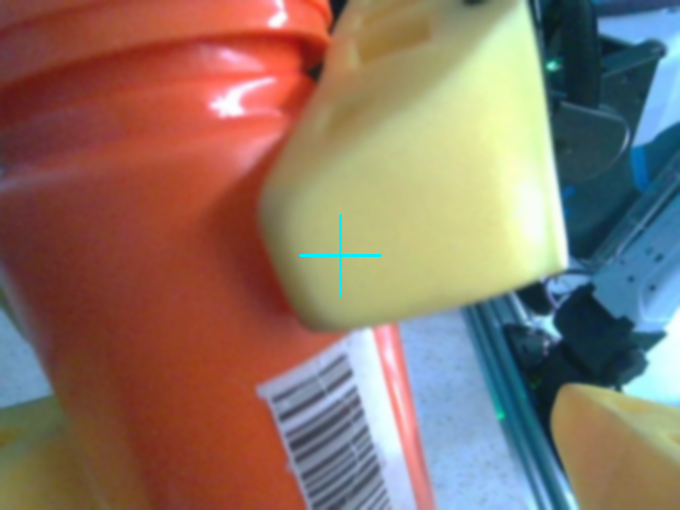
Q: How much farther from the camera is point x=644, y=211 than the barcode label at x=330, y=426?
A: 0.649 m
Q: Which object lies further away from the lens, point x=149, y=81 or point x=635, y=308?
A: point x=635, y=308
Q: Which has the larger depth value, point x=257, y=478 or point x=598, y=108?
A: point x=598, y=108
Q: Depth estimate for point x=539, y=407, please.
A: 0.465 m
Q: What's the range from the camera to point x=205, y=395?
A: 0.040 m
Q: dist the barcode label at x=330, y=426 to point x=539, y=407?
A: 0.500 m
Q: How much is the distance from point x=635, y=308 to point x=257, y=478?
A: 0.432 m
